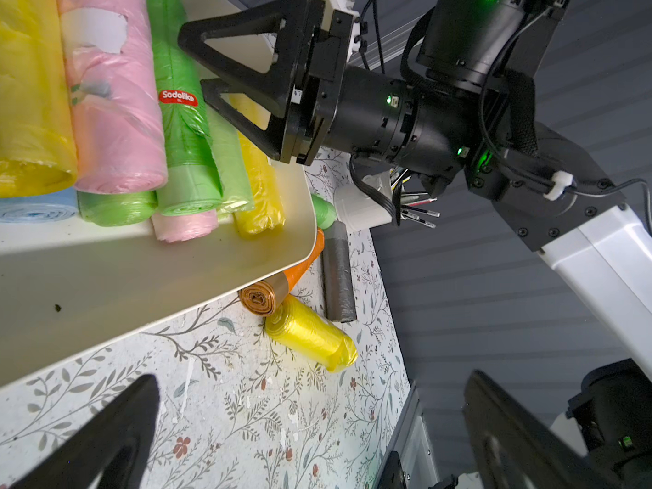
1. Report fingertip-to-pink roll near (106, 80) range. No need to be exact. Reply in plain English.
The fingertips are 17 cm from the pink roll near (106, 80).
2. Does the TCP fall short of the bright green roll near (184, 138) after 6 cm along its heading?
Yes
3. left shift needed to align gripper with the paler green roll near (233, 153)?
Yes
4. Determine the axial distance between the fingertips and the paler green roll near (233, 153). No need to be exact. Reply in plain English.
About 23 cm.
5. Find the gripper displacement, left-right and up-down in the camera view, that aligns it with the bright green roll near (184, 138). No need to be exact. Reply in plain English.
Adjust 8 cm left and 4 cm up.
